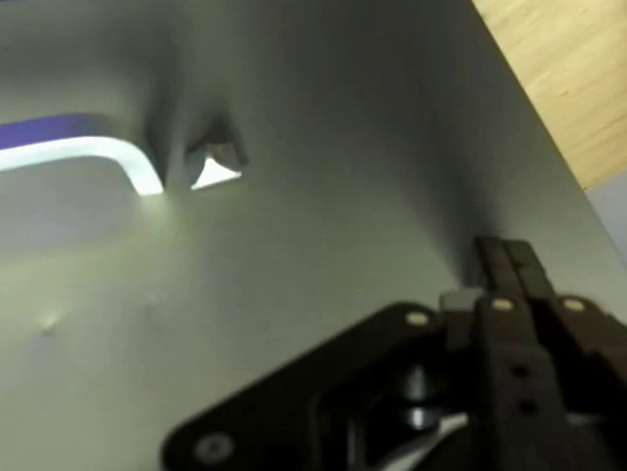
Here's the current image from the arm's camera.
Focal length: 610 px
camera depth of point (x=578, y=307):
12.2 cm
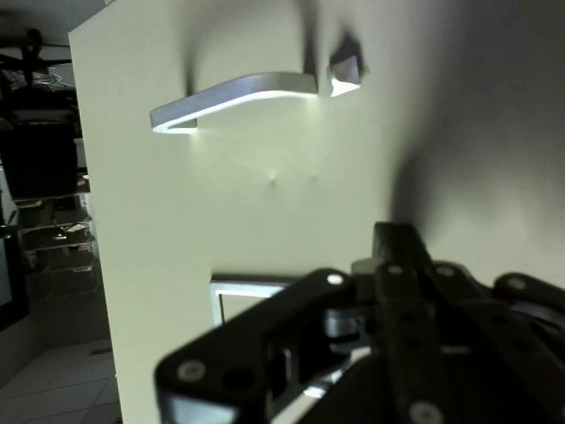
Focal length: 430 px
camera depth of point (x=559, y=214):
16.5 cm
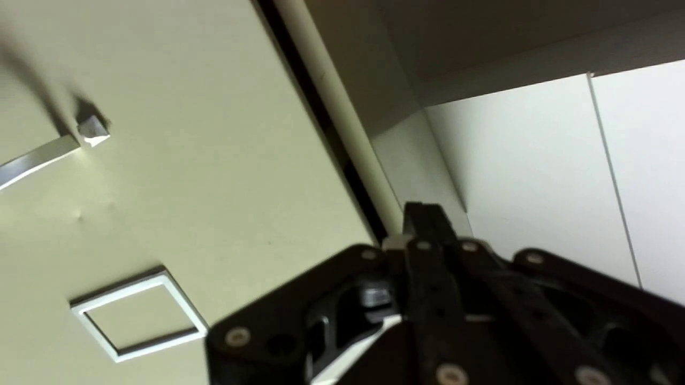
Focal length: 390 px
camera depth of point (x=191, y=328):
27.7 cm
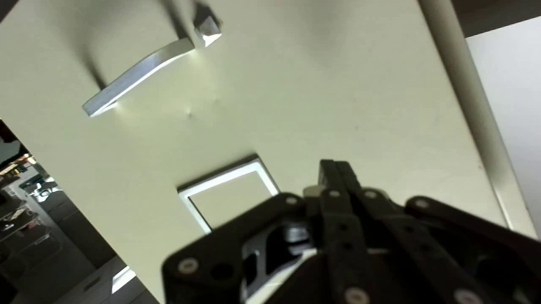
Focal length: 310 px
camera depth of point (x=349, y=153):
21.3 cm
